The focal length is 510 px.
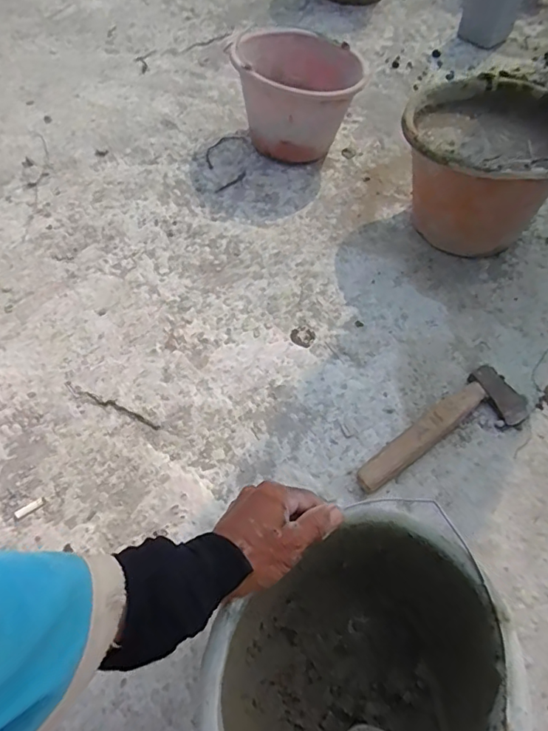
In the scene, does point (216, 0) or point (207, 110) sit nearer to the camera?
point (207, 110)

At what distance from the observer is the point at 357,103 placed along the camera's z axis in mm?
1099

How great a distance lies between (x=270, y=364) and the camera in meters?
0.740

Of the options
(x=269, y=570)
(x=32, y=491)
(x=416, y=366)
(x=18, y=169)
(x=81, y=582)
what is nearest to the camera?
(x=81, y=582)

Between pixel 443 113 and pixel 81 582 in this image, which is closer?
pixel 81 582

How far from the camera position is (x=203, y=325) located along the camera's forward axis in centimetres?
77.1

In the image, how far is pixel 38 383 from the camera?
0.708 m

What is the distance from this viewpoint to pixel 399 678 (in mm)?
489

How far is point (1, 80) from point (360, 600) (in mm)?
1225

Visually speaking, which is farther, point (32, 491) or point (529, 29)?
point (529, 29)

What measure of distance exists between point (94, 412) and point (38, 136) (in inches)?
25.10

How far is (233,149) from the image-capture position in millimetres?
1011

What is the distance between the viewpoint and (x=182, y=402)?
0.703m

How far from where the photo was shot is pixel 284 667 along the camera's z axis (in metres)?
0.495

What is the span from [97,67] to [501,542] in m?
1.230

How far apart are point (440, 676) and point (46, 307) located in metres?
0.691

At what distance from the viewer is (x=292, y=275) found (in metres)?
0.837

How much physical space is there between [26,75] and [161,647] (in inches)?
47.80

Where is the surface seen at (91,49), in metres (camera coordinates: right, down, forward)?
(-0.429, -0.741, 1.198)

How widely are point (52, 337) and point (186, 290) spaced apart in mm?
209

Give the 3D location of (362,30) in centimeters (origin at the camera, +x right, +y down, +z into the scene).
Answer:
(22.7, -85.3, 128.7)

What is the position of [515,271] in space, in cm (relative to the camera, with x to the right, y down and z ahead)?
(40.7, -15.8, 85.3)

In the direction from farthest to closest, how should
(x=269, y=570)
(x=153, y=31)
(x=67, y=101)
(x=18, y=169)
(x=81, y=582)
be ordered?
(x=153, y=31) → (x=67, y=101) → (x=18, y=169) → (x=269, y=570) → (x=81, y=582)
